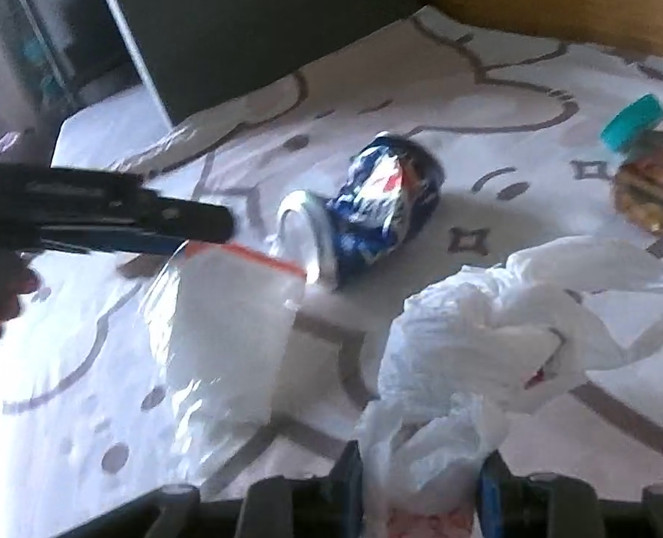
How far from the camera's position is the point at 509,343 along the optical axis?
12.9cm

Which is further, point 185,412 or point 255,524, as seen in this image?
point 185,412

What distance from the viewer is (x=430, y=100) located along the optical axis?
0.505 metres

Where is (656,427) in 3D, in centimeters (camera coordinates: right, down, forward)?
(12.9, 6.3, 19.0)

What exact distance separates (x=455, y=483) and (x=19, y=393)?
15.17 inches

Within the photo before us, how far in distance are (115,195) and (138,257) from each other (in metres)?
0.223

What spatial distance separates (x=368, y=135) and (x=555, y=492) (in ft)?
1.425

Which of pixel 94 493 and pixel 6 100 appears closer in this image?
pixel 94 493

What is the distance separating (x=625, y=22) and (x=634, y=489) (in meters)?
0.408

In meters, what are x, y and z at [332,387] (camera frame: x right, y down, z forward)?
(0.000, 0.059, 0.276)

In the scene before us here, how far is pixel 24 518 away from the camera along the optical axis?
0.905 ft

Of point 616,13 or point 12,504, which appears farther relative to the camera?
point 616,13

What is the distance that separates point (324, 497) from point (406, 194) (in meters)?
0.232

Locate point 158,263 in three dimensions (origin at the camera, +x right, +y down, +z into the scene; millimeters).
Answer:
(-140, -7, 437)

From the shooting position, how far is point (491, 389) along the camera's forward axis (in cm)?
12.6

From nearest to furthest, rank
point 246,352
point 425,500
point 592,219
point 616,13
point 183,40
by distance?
point 425,500 → point 246,352 → point 592,219 → point 616,13 → point 183,40

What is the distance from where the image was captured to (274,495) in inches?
3.40

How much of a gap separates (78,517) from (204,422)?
9.3 centimetres

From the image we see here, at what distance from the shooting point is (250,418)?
0.273 meters

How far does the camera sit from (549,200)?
328mm

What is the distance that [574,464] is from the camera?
0.196 meters

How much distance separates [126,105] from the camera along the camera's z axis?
104.1 centimetres

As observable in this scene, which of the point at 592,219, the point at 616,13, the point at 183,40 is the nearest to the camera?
the point at 592,219
